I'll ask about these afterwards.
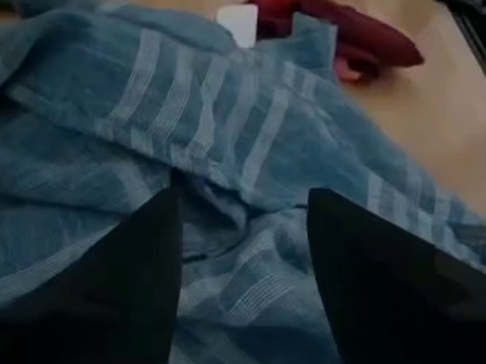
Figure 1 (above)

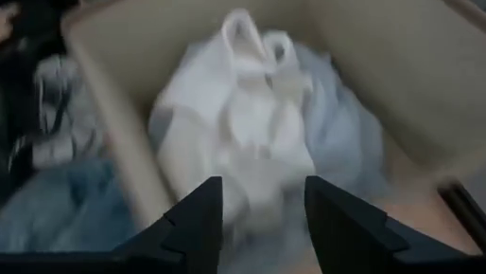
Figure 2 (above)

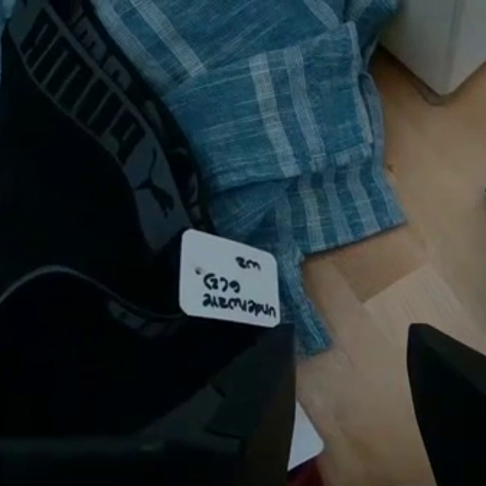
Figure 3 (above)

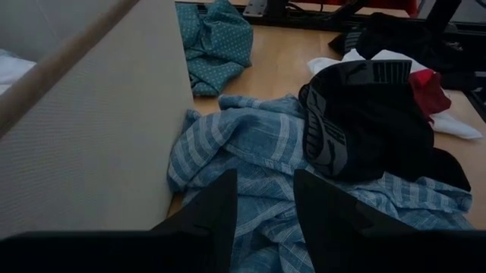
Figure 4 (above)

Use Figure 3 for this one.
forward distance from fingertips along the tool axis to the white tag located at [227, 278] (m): 0.082
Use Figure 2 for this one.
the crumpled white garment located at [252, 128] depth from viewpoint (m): 0.279
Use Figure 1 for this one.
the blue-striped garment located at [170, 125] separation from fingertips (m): 0.068
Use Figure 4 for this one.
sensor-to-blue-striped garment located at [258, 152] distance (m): 0.206
